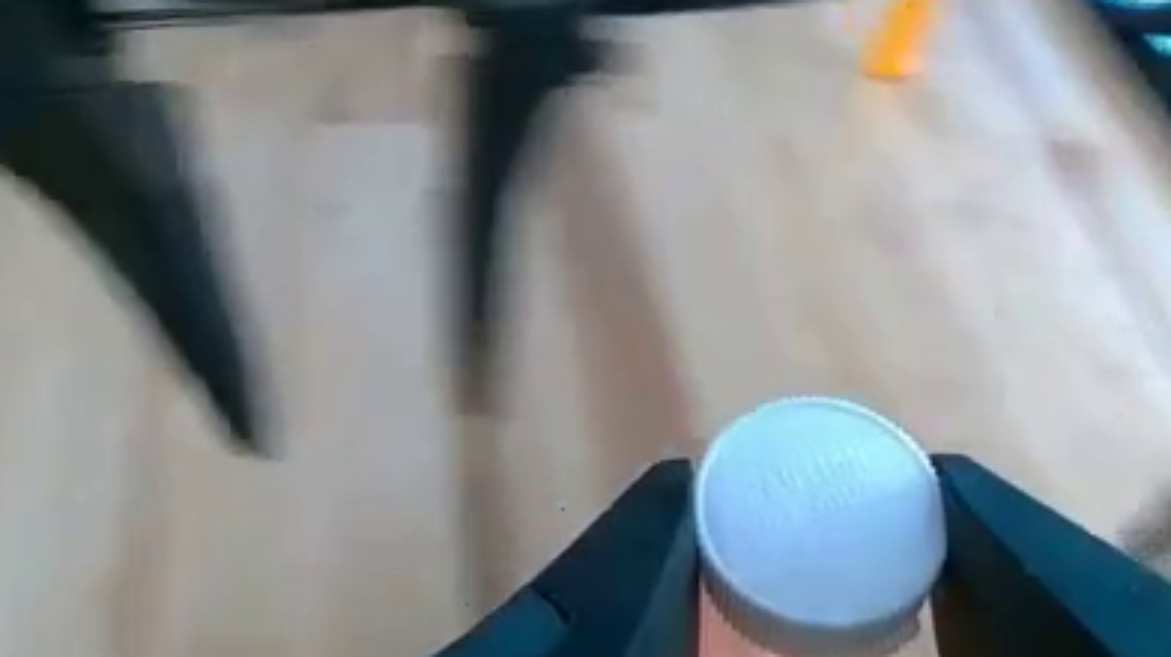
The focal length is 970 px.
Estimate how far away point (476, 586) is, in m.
0.30
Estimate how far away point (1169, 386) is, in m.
0.42
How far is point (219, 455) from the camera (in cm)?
30.6
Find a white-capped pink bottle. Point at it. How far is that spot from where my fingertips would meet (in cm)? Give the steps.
Where the fingertips would meet: pixel (822, 498), depth: about 10.9 cm
White-capped pink bottle: pixel (817, 491), depth: about 9.3 cm
Forward = object depth - fingertip depth = 9.3 - 10.9 = -1.6 cm
Right of the fingertips: about -0.2 cm
Down from the fingertips: about -0.3 cm
Total distance = sqrt(forward^2 + right^2 + down^2) = sqrt((-1.6)^2 + (-0.2)^2 + (-0.3)^2) = 1.6 cm
